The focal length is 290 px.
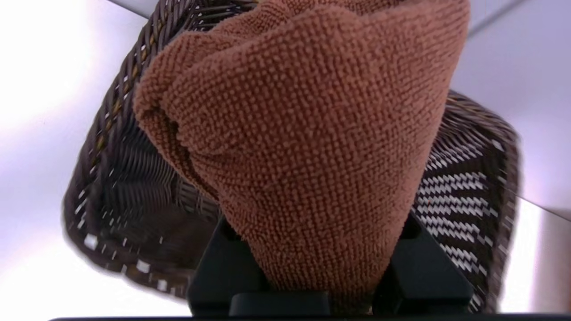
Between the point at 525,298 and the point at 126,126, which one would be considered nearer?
the point at 126,126

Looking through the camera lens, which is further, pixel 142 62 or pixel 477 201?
pixel 477 201

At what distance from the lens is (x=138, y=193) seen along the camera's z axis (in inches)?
8.04

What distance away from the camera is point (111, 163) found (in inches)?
6.85

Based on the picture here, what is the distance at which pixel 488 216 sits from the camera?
9.09 inches

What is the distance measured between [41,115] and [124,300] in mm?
179

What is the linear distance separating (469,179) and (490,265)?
75mm

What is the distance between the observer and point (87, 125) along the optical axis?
0.859 ft

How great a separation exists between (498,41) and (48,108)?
1.167ft

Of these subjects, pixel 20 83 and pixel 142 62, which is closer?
pixel 142 62

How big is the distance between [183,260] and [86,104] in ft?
0.619

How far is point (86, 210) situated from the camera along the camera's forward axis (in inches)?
6.35

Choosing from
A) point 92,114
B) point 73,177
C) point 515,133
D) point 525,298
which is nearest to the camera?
point 73,177

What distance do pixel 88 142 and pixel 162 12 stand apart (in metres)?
0.094

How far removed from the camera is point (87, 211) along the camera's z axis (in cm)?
16.1

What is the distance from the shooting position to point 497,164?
238mm

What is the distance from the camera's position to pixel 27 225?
0.236 m

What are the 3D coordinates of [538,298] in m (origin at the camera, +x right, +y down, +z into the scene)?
(0.313, 0.167, 0.352)

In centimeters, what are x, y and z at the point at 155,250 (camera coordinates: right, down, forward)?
(-8.0, 5.5, 17.7)

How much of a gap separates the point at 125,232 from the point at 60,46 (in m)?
0.210

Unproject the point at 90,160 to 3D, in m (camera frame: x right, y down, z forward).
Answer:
(-0.112, -0.001, 0.164)

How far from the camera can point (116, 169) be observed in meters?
0.180

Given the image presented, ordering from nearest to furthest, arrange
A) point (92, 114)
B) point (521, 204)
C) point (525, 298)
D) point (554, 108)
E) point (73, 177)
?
1. point (73, 177)
2. point (554, 108)
3. point (92, 114)
4. point (525, 298)
5. point (521, 204)
